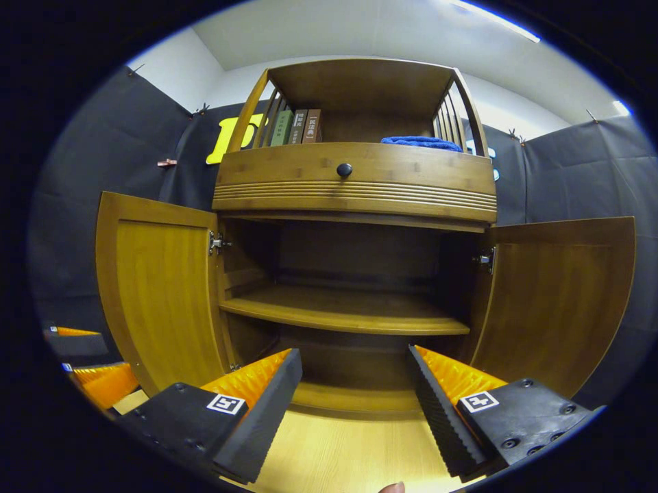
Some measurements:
Operator: Given 4.3 centimetres, is pixel column 487, row 385 nearer the camera than that? True or false?
Robot: false
Operator: Depth to pixel column 287, row 185, please. A rough figure will do. Write numbers in words.
Robot: thirty-seven centimetres
Operator: Need depth of pixel column 343, row 185 from the camera. A rough figure will do. Write numbers in words.
Robot: thirty-six centimetres
Operator: How far is pixel column 406, row 97 from me, looking through this camera? A rough figure will do. Write numbers in words.
Robot: fifty-eight centimetres
Operator: What is the range offset of pixel column 371, row 196 behind pixel column 221, row 392? A rough figure will do. Write numbers in words.
Robot: twenty-seven centimetres
